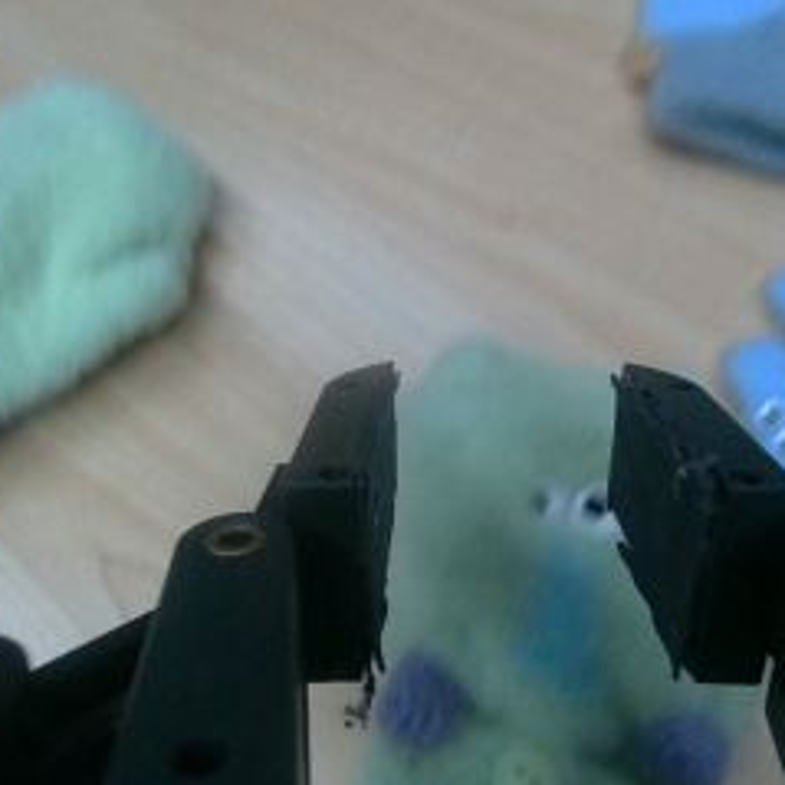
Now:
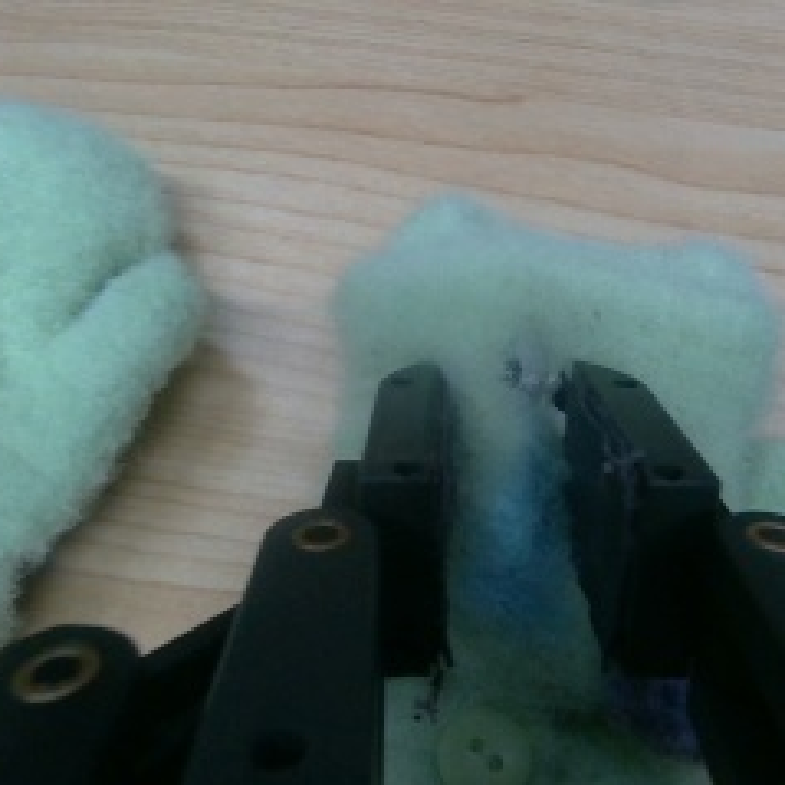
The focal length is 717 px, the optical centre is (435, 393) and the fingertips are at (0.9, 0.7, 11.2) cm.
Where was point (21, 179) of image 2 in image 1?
[104, 164]
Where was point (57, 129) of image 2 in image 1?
[146, 135]
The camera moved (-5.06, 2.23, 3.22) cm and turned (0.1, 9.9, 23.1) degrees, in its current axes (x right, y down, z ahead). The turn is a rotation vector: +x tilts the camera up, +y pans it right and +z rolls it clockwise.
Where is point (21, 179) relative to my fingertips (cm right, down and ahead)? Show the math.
Same point in image 1: (104, 164)
Lens distortion: small
With the camera's turn undone = (104, 164) rotated by (-0.1, -9.9, -23.1) degrees = (-132, 331)
Shift in x = -132 - 21 = -153 px
Pixels from centre = -132 - 435 = -567 px
Depth = (focal length * move right - pixels from centre * move ahead) / shift = (717 * (-5.06) - (-567) * 3.22) / (-153) = (-3628.02 - (-1825.74)) / (-153) = -1802.28 / (-153) = 11.8 cm
Right of the camera = (x - centre x) * depth / focal length = (21 - 435) * 11.8 / 717 = -6.8 cm
Down from the camera = (y - centre y) * depth / focal length = (179 - 393) * 11.8 / 717 = -3.5 cm
From the fingertips = (right, down, depth) - fingertips = (-6.8, -3.5, 11.8) - (0.9, 0.7, 11.2) = (-7.7, -4.2, 0.6) cm
Between the fingers? no
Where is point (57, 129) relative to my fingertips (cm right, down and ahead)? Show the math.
Same point in image 1: (146, 135)
Lens distortion: small
With the camera's turn undone = (146, 135) rotated by (-0.1, -9.9, -23.1) degrees = (-97, 284)
Shift in y = 284 - 129 = 155 px
Pixels from centre = 284 - 393 = -109 px
Depth = (focal length * move down - pixels from centre * move ahead) / shift = (717 * 2.23 - (-109) * 3.22) / 155 = (1598.91 - (-350.98)) / 155 = 1949.89 / 155 = 12.6 cm
Right of the camera = (x - centre x) * depth / focal length = (57 - 435) * 12.6 / 717 = -6.6 cm
Down from the camera = (y - centre y) * depth / focal length = (129 - 393) * 12.6 / 717 = -4.6 cm
From the fingertips = (right, down, depth) - fingertips = (-6.6, -4.6, 12.6) - (0.9, 0.7, 11.2) = (-7.5, -5.3, 1.4) cm
Between the fingers? no
